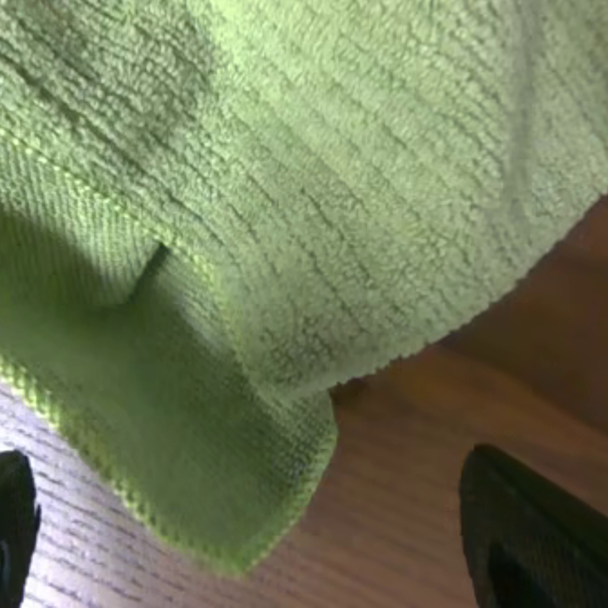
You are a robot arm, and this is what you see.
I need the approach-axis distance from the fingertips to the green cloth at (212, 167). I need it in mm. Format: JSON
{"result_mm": 44}
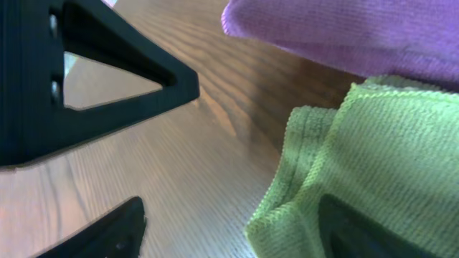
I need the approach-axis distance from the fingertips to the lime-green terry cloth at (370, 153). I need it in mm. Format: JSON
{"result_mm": 13}
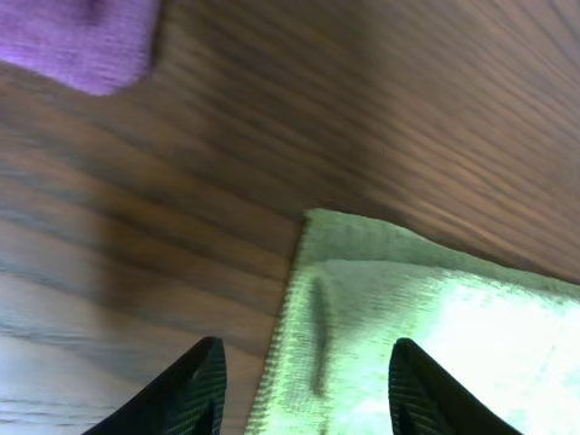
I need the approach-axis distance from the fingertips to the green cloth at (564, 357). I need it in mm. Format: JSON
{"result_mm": 84}
